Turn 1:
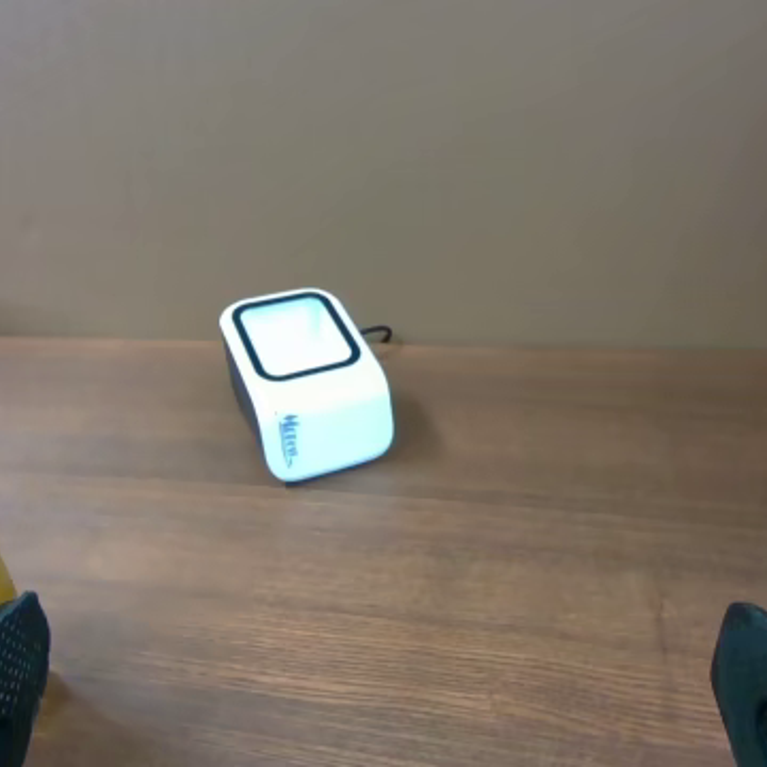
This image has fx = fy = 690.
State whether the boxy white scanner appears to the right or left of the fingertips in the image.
left
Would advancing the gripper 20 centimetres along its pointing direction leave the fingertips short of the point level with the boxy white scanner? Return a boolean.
true
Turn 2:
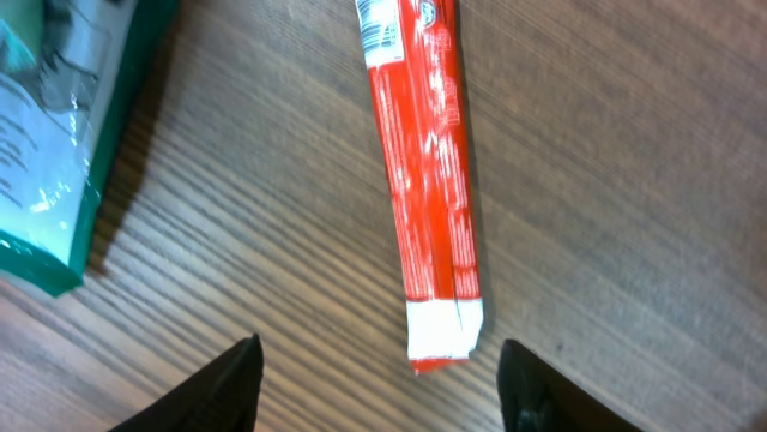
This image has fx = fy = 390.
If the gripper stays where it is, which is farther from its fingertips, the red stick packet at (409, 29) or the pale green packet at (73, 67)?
the pale green packet
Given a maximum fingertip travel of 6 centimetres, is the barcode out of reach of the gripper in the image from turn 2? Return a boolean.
true
